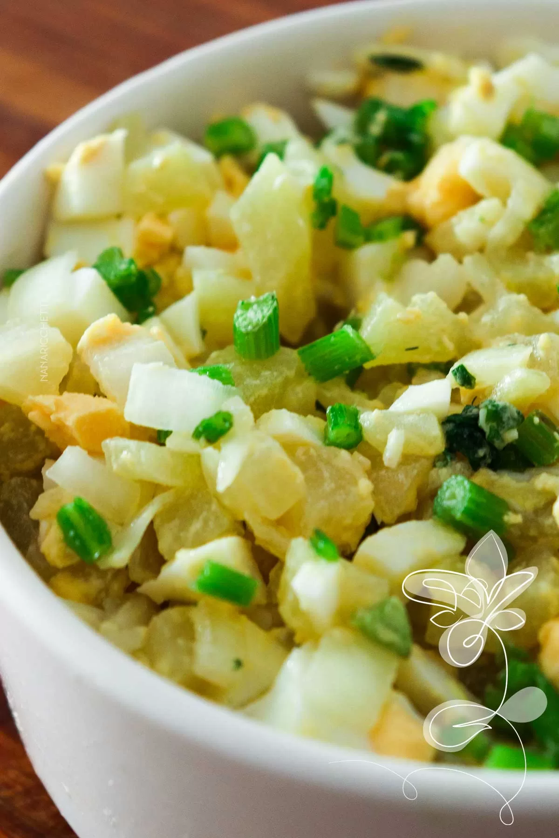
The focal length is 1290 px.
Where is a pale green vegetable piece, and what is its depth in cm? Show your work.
Location: (277, 243)
Edge pixels: (266, 156), (297, 340)
Apparent span = √((297 - 266)² + (340 - 156)²) = 187 px
Real span ≈ 3.0 cm
Distance from the camera = focal length · real span / apparent span = 1290 · 3.0 / 187 = 20.7 cm
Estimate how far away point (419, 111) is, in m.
0.237
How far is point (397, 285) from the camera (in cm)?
21.5
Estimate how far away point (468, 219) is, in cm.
21.3
